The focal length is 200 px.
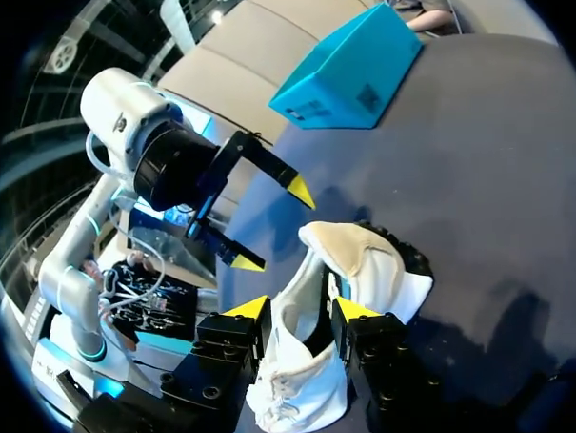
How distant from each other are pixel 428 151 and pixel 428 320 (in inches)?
7.74

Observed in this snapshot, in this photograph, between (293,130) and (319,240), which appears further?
(293,130)

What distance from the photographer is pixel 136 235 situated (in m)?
2.014

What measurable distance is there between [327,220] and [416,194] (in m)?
0.151

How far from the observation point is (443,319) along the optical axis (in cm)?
11.8

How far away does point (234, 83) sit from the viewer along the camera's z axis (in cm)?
160.6

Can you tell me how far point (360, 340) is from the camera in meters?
0.068

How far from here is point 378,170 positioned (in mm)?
264

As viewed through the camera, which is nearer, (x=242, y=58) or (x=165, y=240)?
(x=242, y=58)

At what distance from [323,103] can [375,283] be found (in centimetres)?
33.4

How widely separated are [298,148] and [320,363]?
55.2 centimetres

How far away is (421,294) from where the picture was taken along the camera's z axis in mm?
139

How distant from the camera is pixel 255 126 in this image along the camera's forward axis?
1.760 m

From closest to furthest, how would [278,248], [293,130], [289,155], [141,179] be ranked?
[141,179]
[278,248]
[289,155]
[293,130]

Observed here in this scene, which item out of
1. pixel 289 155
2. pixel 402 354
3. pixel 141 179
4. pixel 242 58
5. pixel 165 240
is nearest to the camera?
pixel 402 354

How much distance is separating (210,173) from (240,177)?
1810mm

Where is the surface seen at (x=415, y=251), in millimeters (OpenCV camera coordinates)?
(122, 33, 163)

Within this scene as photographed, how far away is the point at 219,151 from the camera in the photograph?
0.179 meters

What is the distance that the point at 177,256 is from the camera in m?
2.320

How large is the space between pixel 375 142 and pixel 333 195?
0.115m

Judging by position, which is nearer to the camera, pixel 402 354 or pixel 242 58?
pixel 402 354

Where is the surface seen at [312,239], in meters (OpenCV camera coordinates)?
(0.016, 0.015, 0.129)

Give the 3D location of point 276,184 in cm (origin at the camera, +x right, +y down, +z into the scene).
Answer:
(-3.4, -9.4, 58.9)
